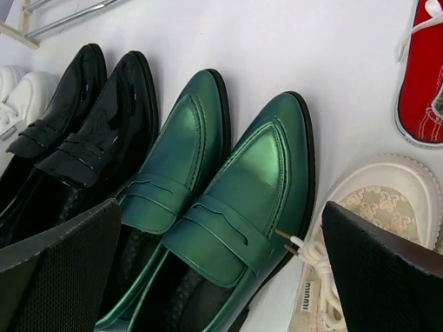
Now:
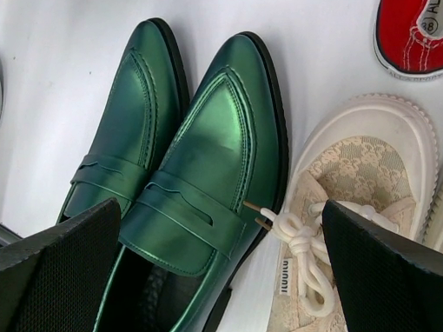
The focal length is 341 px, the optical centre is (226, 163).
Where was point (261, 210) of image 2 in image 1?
[291, 238]
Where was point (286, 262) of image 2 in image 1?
[308, 284]
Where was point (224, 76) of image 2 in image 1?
[271, 125]
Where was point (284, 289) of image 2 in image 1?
[305, 307]
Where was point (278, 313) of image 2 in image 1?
[297, 327]
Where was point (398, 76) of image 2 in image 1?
[412, 142]
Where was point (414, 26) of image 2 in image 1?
[430, 107]
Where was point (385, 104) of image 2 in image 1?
[401, 163]
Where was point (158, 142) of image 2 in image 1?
[204, 170]
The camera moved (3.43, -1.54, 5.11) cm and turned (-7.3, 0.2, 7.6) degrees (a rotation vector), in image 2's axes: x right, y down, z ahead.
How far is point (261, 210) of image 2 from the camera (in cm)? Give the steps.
Match in image 1: (291, 238)
Lens distortion: small
Without the rotation = (291, 238) rotated by (7.3, -0.2, -7.6) degrees = (295, 185)
Disparity in x = 295 - 261 = 34 px
Pixels from centre = 295 - 226 = 69 px
Depth = (focal length * move right - pixels from centre * move ahead) / disparity = (341 * 3.43 - 69 * 5.11) / 34 = (1169.63 - 352.59) / 34 = 817.04 / 34 = 24.0 cm
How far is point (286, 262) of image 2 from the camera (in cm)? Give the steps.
Match in image 1: (308, 284)
Lens distortion: small
Without the rotation = (308, 284) rotated by (7.3, -0.2, -7.6) degrees = (316, 226)
Disparity in y = 226 - 262 = -36 px
Pixels from centre = 226 - 163 = 63 px
Depth = (focal length * move down - pixels from centre * move ahead) / disparity = (341 * (-1.54) - 63 * 5.11) / (-36) = (-525.14 - 321.93) / (-36) = -847.07 / (-36) = 23.5 cm
